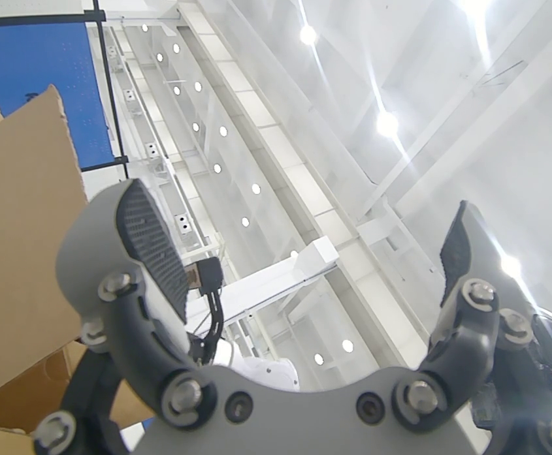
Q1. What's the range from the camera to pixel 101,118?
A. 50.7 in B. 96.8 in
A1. B

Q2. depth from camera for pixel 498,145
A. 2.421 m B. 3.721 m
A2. A

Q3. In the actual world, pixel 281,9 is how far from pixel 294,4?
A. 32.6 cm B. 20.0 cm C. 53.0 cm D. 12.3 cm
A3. A

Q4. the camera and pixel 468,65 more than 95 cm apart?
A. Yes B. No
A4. A

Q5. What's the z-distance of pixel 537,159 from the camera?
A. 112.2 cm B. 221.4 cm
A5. B

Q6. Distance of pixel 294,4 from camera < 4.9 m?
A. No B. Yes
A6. B

